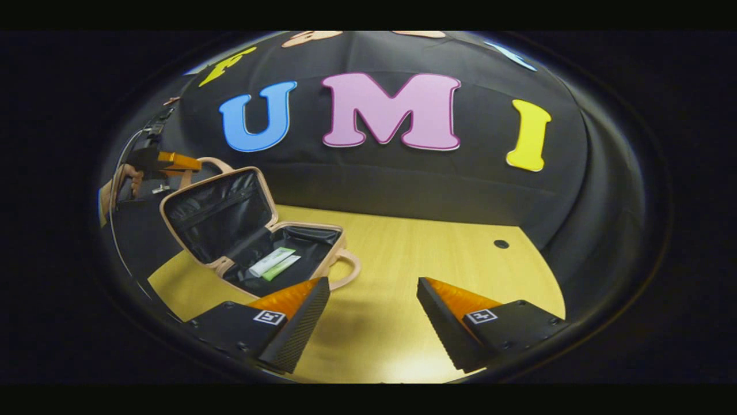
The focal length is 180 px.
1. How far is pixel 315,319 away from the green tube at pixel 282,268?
332 mm
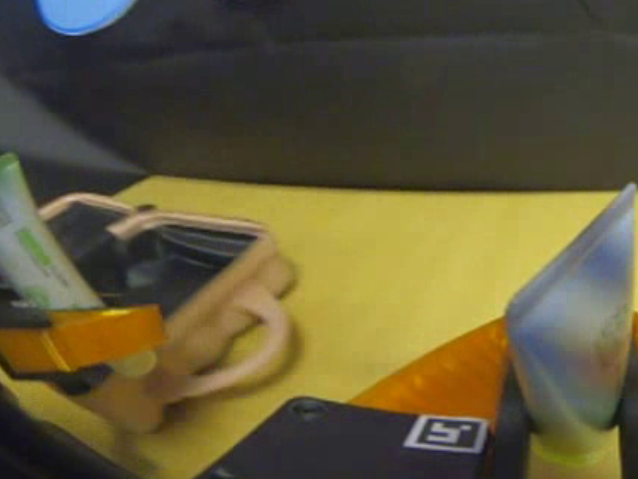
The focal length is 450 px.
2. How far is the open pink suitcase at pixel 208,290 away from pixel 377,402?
274 mm
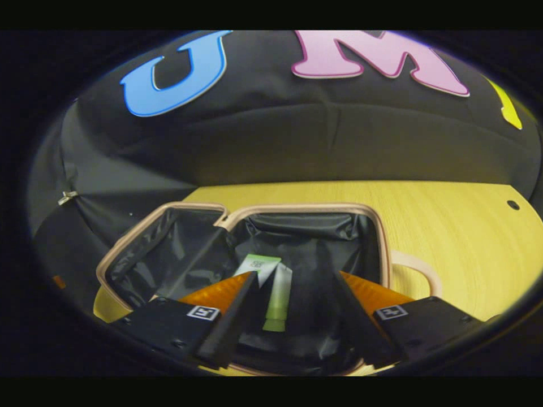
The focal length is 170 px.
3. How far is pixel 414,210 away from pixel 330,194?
195 mm
